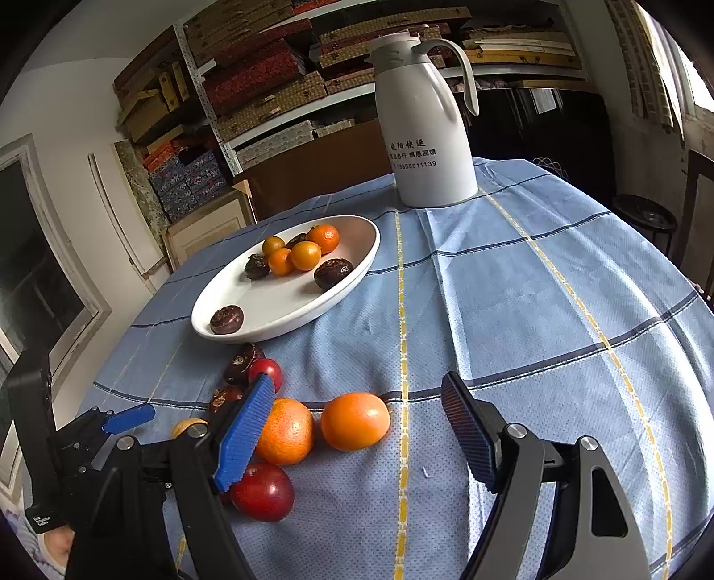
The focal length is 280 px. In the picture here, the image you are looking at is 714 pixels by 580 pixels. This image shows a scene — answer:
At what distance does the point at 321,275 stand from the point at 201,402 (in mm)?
184

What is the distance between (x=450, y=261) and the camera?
27.9 centimetres

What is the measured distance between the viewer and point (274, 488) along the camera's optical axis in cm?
11.9

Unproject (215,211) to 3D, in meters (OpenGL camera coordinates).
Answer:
(-0.719, 0.463, -1.190)

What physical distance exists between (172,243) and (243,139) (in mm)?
719

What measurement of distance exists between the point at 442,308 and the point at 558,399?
0.410 ft

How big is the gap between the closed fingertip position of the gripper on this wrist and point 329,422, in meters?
0.040

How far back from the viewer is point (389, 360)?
20.3 centimetres

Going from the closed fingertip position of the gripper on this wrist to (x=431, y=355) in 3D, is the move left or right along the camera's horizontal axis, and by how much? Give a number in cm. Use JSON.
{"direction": "right", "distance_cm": 5.2}

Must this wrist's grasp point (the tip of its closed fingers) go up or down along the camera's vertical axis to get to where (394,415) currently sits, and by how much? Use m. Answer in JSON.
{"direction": "down", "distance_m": 0.035}

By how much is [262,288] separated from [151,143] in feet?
5.352

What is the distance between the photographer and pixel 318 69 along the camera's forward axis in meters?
0.868

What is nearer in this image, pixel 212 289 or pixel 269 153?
pixel 212 289

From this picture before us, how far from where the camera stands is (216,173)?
120.9 cm

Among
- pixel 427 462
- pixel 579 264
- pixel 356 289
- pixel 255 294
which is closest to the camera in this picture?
pixel 427 462

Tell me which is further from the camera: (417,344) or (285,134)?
(285,134)

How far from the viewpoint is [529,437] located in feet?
0.214

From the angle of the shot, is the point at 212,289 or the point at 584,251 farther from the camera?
the point at 212,289

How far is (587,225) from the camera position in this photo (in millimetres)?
231

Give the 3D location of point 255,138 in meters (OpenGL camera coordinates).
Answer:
(-0.502, 0.800, -1.088)

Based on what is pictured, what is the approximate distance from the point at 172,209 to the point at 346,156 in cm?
110.0

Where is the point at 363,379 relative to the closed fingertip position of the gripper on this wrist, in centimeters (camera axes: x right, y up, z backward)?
(0.2, -2.0, -7.1)

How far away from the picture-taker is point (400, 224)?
39.0 cm

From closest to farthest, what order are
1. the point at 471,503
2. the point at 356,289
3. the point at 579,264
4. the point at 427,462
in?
1. the point at 471,503
2. the point at 427,462
3. the point at 579,264
4. the point at 356,289

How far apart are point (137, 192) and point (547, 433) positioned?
1.868m

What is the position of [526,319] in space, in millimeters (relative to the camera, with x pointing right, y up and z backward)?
(130, -12, -186)

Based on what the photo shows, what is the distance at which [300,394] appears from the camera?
207mm
